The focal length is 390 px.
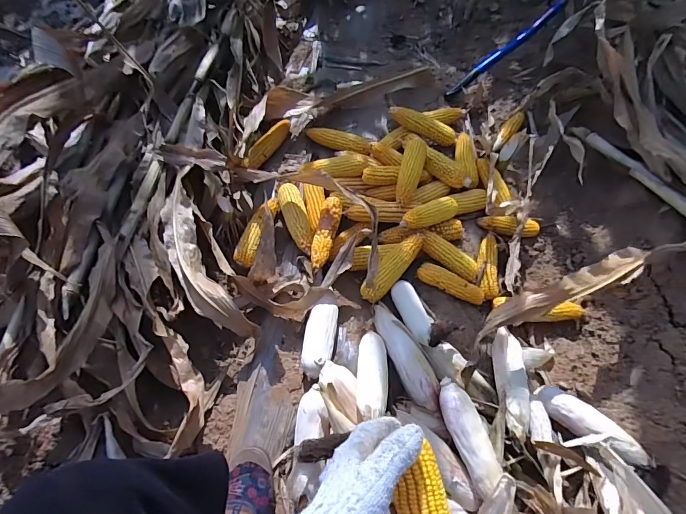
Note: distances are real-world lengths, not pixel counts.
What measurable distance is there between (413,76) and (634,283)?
0.804m

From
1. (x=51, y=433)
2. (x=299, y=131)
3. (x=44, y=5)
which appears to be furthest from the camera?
(x=44, y=5)

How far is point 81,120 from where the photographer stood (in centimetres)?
90.3

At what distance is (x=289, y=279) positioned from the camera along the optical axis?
33.92 inches

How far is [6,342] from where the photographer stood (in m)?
0.699

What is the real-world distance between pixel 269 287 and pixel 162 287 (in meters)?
0.229

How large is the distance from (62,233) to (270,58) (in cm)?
78.6

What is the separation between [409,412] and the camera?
70.8 cm

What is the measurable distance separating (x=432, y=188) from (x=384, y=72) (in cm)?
52.5

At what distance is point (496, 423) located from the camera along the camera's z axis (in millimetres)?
686

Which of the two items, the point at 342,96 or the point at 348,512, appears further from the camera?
the point at 342,96

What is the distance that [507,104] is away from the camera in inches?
45.67

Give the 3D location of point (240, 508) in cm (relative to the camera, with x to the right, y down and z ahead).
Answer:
(-16.2, 40.0, 62.2)

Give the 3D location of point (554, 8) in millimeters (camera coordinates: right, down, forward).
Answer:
(628, -739, 1155)

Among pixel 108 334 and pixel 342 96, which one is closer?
pixel 108 334

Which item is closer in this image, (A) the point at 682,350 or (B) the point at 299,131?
(A) the point at 682,350

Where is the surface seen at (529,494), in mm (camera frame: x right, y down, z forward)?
(311, 398, 651)

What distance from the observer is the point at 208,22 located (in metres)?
1.140

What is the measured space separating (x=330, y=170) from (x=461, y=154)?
35.8cm

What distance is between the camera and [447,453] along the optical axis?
657 mm

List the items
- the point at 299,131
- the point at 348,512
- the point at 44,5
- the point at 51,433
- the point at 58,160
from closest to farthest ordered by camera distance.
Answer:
the point at 348,512 < the point at 51,433 < the point at 58,160 < the point at 299,131 < the point at 44,5

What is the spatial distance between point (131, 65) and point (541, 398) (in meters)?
1.150

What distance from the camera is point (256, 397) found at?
757mm
